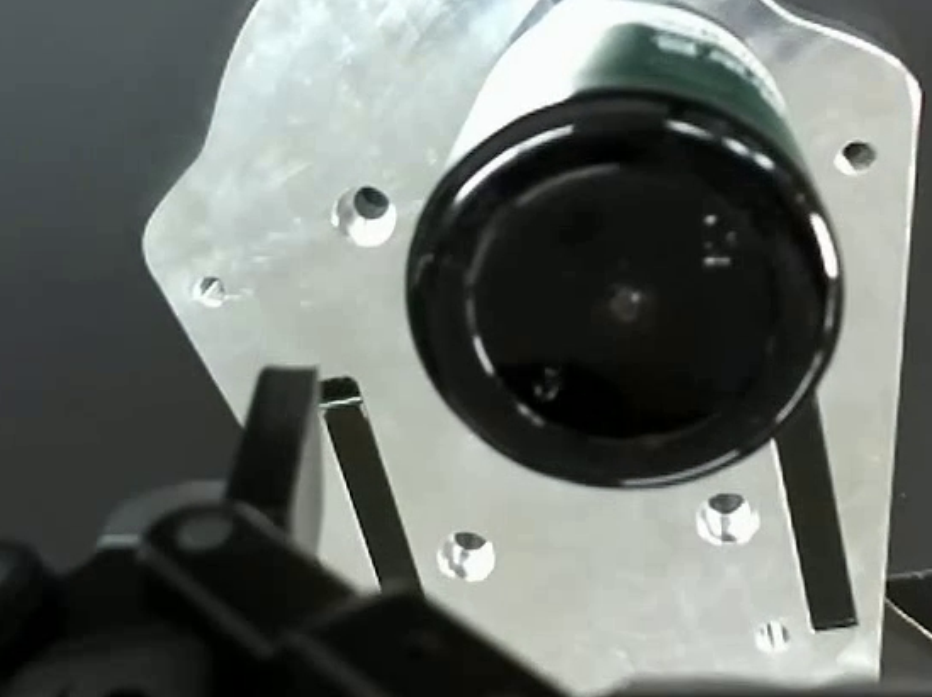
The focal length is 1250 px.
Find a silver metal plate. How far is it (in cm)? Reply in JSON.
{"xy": [622, 601], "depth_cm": 33.4}
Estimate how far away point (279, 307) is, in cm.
31.5
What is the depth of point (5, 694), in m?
0.095
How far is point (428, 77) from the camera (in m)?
0.287
